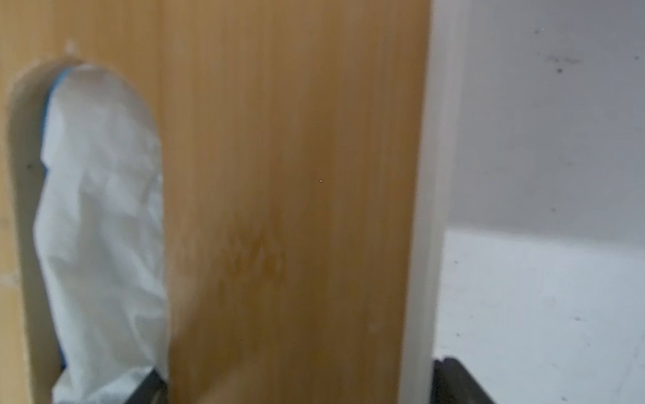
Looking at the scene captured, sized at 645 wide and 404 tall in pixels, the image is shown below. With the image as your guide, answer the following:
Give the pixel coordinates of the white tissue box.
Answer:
(448, 83)

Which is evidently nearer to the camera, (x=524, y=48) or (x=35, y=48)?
(x=35, y=48)

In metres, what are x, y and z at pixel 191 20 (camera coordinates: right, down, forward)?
(-0.021, -0.027, 0.062)

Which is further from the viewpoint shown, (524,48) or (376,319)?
(524,48)

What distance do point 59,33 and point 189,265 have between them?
4.3cm

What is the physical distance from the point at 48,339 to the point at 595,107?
0.143m

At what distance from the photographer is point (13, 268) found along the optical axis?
8.0 centimetres

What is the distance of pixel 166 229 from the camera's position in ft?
0.235

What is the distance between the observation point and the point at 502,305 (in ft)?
0.449

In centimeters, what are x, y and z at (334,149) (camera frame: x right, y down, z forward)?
(0.2, -0.8, 6.4)

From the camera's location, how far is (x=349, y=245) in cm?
6.7

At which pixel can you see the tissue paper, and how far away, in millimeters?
(100, 212), 77 millimeters

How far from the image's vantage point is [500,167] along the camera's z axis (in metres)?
0.124

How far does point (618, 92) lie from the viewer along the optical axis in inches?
4.50

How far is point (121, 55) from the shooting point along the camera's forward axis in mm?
65

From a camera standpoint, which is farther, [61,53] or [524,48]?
[524,48]

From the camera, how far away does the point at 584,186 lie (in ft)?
0.403

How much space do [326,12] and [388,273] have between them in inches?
1.50

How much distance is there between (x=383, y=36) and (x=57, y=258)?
0.069m
